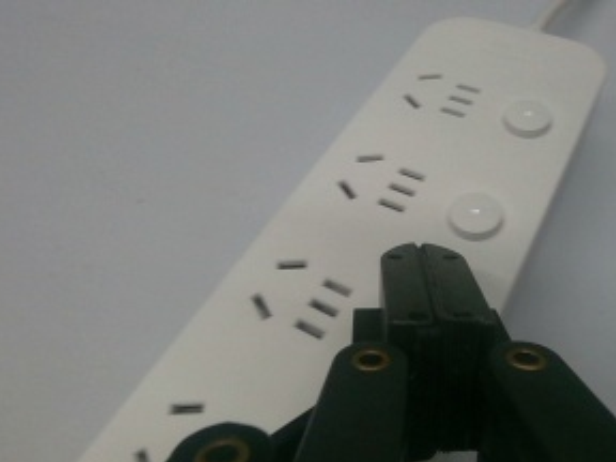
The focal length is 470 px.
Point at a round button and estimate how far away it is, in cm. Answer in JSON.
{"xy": [475, 210], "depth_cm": 12.5}
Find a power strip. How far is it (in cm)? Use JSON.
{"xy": [439, 172], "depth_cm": 13.6}
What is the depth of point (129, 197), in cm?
18.2
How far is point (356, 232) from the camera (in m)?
0.13
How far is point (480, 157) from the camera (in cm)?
13.8
